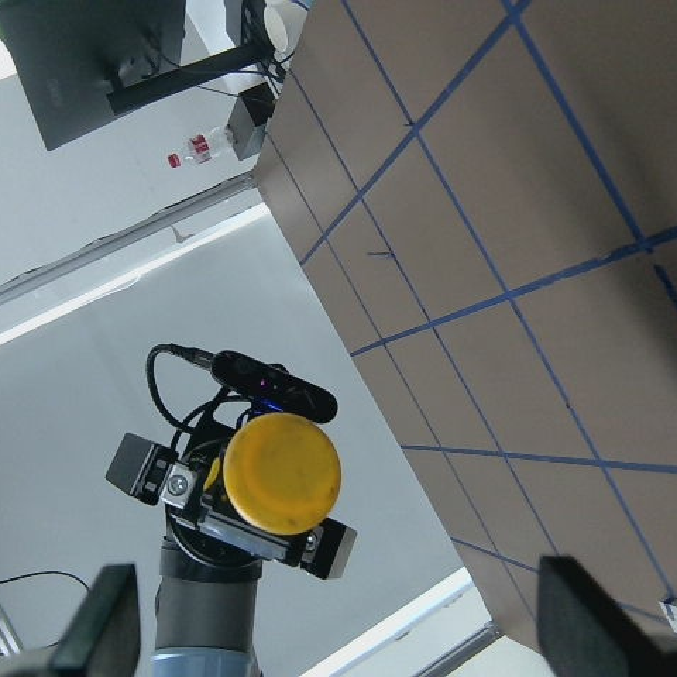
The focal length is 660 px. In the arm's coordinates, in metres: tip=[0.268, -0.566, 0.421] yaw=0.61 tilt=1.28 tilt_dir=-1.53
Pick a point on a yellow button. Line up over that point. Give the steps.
Yellow button: pixel (281, 464)
Spot straight below the gripper: right of the image
Gap right in the image ≈ -0.043 m
Gap up in the image ≈ -0.038 m
Image right, in the arm's axes = (cos(yaw), sin(yaw)) = (cos(0.61), sin(0.61)) = (0.820, 0.573)
Image up, in the arm's axes = (-sin(yaw), cos(yaw)) = (-0.573, 0.820)
Move = gap right × image right + gap up × image up = -0.043 × (0.820, 0.573) + (-0.038) × (-0.573, 0.820) = (-0.013, -0.056) m
Target = tip + move = (0.268, -0.566) + (-0.013, -0.056) = (0.255, -0.622) m
Length of the move = √((-0.013)² + (-0.056)²) = 0.057 m
Already lined up (within 0.02 m)? 0.057 ≥ 0.02, so no
